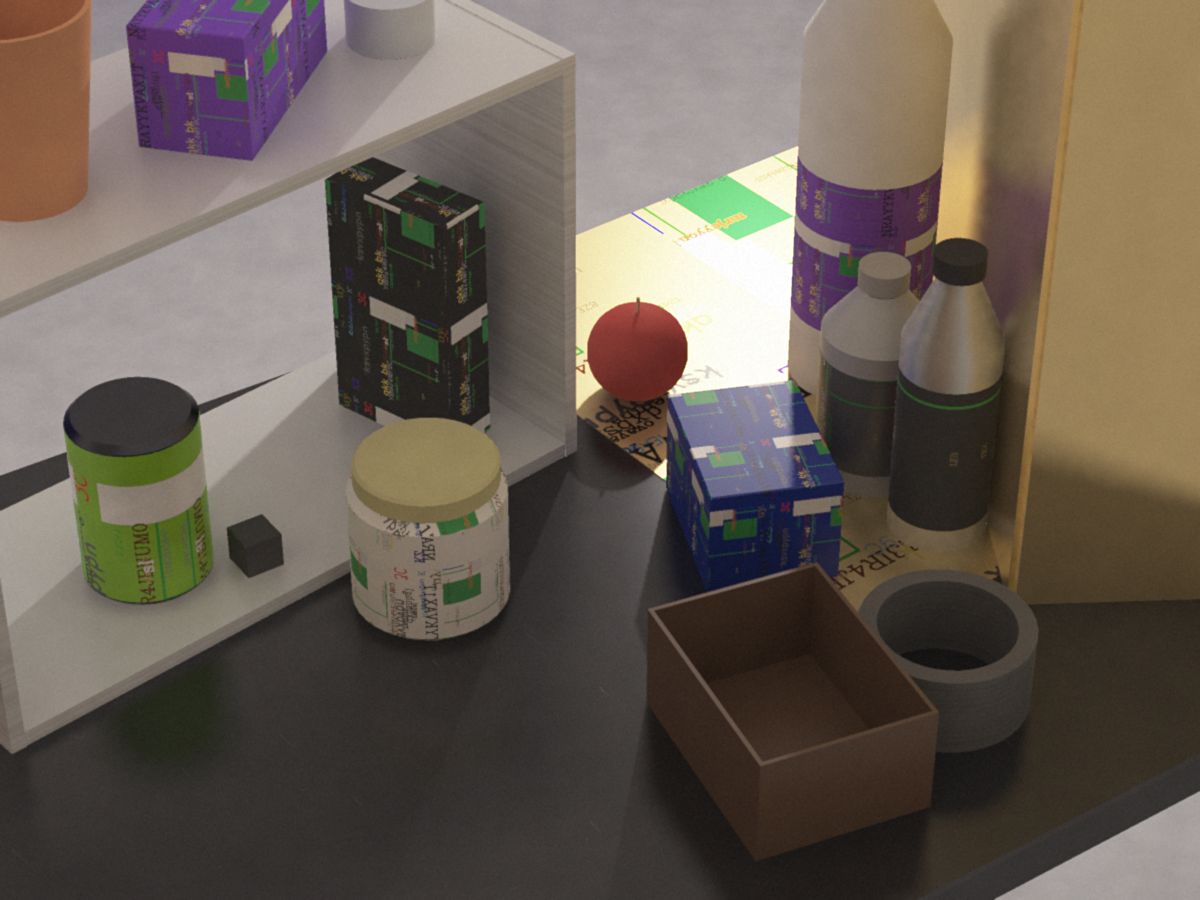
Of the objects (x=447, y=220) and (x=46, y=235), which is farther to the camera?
(x=447, y=220)

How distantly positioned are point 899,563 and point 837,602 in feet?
0.43

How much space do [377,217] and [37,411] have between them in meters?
1.34

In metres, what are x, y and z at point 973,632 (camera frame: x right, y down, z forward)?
(0.206, 0.100, 1.524)

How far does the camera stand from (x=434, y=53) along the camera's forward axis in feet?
5.03

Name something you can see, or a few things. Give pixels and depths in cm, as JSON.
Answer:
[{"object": "box", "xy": [752, 482], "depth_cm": 154.8}]

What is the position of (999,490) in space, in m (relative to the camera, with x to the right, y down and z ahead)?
(0.229, 0.023, 1.588)

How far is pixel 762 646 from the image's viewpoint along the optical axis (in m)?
1.51

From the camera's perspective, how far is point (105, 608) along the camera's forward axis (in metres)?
1.55

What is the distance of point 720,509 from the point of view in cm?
154.2

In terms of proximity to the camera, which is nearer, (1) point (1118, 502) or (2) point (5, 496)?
(1) point (1118, 502)

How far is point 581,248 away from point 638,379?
20.7cm

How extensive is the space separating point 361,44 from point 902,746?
48.7cm

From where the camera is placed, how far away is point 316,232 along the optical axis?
3157 millimetres

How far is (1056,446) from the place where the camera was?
59.29 inches

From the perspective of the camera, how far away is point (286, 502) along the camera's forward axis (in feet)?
5.35

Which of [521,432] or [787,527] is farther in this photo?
[521,432]

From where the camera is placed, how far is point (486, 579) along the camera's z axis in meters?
1.53
